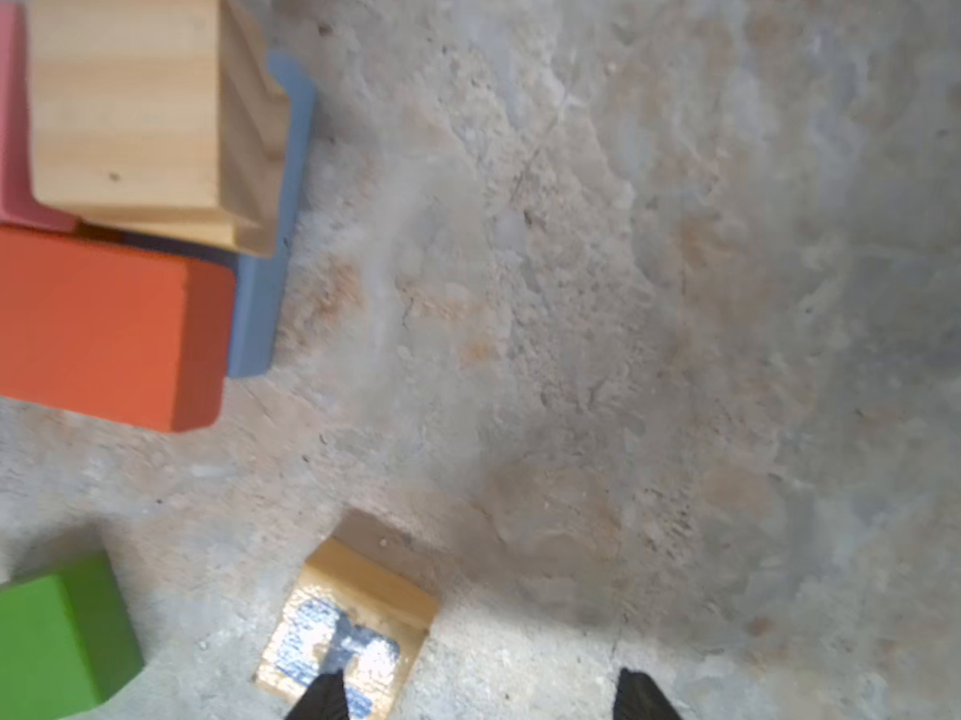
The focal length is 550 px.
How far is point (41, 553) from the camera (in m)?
0.139
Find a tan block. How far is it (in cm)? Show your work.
Pixel: (356, 617)
Edges: (284, 607), (408, 674)
Size in pixels = √((408 - 284)² + (674 - 607)²) = 141 px
True size ≈ 2.9 cm
Depth = focal length × true size / size in pixels = 550 × 2.9 / 141 = 11.3 cm
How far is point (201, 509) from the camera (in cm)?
13.3
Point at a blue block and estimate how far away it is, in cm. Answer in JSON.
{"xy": [258, 271], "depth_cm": 11.2}
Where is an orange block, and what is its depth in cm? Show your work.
Pixel: (47, 319)
Edges: (40, 404), (72, 237)
Size in pixels = √((72 - 40)² + (404 - 237)²) = 170 px
True size ≈ 2.9 cm
Depth = focal length × true size / size in pixels = 550 × 2.9 / 170 = 9.4 cm
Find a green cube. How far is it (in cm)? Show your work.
Pixel: (47, 637)
Edges: (26, 579), (73, 713)
Size in pixels = √((73 - 26)² + (713 - 579)²) = 142 px
True size ≈ 3.1 cm
Depth = focal length × true size / size in pixels = 550 × 3.1 / 142 = 12.0 cm
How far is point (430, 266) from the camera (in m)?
0.121
